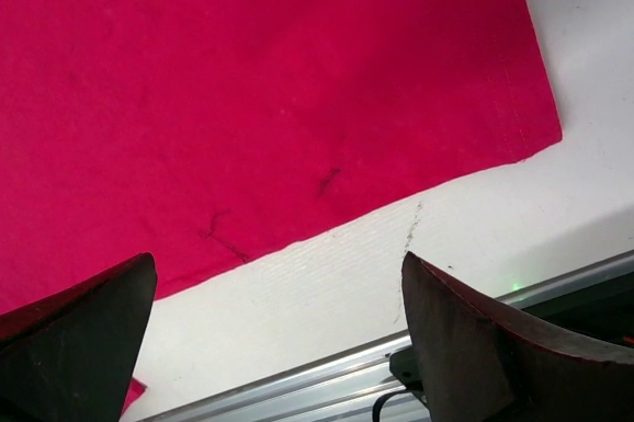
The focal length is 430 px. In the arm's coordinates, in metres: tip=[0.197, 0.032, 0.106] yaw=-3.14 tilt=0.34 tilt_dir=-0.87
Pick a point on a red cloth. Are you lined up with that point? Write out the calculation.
Red cloth: pixel (201, 109)
Where the gripper would land: (324, 142)
Error right in the picture ~ -0.067 m
Error up in the picture ~ 0.013 m
Picture right, in the arm's axes = (cos(yaw), sin(yaw)) = (cos(-3.14), sin(-3.14)) = (-1.000, -0.002)
Picture up, in the arm's axes = (-sin(yaw), cos(yaw)) = (0.002, -1.000)
Move = error right * picture right + error up * picture up = -0.067 * (-1.000, -0.002) + 0.013 * (0.002, -1.000) = (0.067, -0.013) m
New position = tip + move = (0.197, 0.032) + (0.067, -0.013) = (0.264, 0.019) m
Length of the move = sqrt(0.067**2 + (-0.013)**2) = 0.068 m
Lined up (within 0.02 m)? 0.068 >= 0.02, so no
